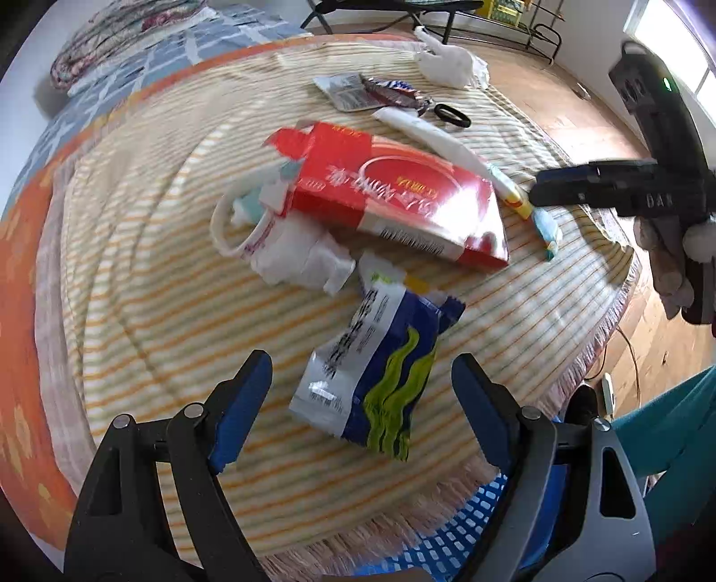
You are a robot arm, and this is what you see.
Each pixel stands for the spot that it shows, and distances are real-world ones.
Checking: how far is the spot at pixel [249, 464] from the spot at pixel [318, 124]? Around 20.9 cm.
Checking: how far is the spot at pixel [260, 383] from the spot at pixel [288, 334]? Around 4.9 cm.
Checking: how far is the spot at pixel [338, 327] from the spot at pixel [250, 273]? Around 6.2 cm.
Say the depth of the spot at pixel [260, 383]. Around 9.9 cm.
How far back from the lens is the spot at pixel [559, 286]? Around 18.2 cm.
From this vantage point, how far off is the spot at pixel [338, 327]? Around 15.1 cm.
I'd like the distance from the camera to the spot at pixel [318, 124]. Around 15.9 cm.
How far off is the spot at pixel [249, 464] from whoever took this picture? Around 11.7 cm.
